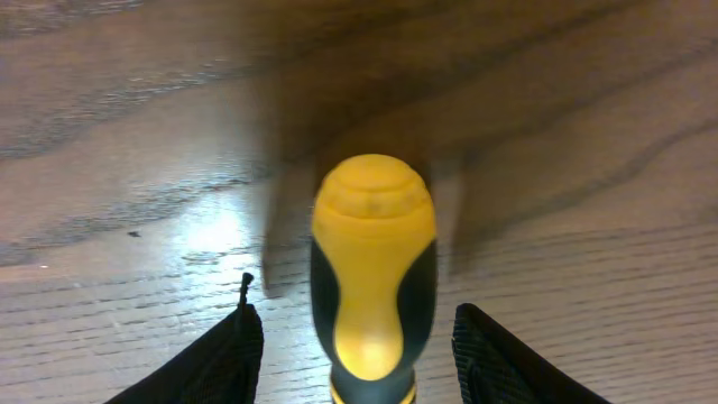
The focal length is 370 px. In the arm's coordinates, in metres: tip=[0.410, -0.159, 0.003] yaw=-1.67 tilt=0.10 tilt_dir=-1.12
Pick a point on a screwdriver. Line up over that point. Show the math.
Screwdriver: pixel (373, 276)
Spot straight below the gripper: (354, 334)
Offset right in the picture ~ 0.002 m
Offset up in the picture ~ 0.028 m
Picture right, in the arm's axes = (cos(yaw), sin(yaw)) = (cos(-1.67), sin(-1.67)) = (-0.099, -0.995)
Picture up, in the arm's axes = (-sin(yaw), cos(yaw)) = (0.995, -0.099)
Move = offset right * picture right + offset up * picture up = 0.002 * (-0.099, -0.995) + 0.028 * (0.995, -0.099) = (0.028, -0.005) m
Goal = tip + move = (0.410, -0.159) + (0.028, -0.005) = (0.438, -0.164) m
Length of the move = sqrt(0.028**2 + (-0.005)**2) = 0.028 m
Lined up before the move (within 0.02 m)? 0.028 >= 0.02, so no
